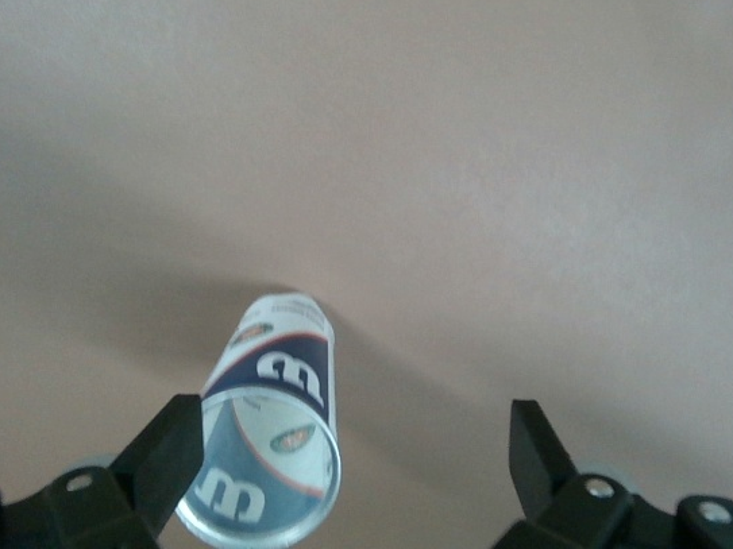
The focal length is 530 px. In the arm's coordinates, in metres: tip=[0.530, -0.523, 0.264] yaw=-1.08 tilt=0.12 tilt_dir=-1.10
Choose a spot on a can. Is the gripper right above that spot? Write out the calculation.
Can: at (255, 379)
Going straight down, the gripper lands at: (338, 279)
Error right in the picture ≈ -0.043 m
Error up in the picture ≈ -0.012 m
Picture right, in the arm's axes = (cos(yaw), sin(yaw)) = (cos(-1.08), sin(-1.08)) = (0.471, -0.882)
Picture up, in the arm's axes = (-sin(yaw), cos(yaw)) = (0.882, 0.471)
Move = error right × picture right + error up × picture up = -0.043 × (0.471, -0.882) + (-0.012) × (0.882, 0.471) = (-0.031, 0.032) m
Goal = tip + move = (0.530, -0.523) + (-0.031, 0.032) = (0.499, -0.491) m
Length of the move = √((-0.031)² + 0.032²) = 0.045 m
Lined up (within 0.02 m)? 0.045 ≥ 0.02, so no
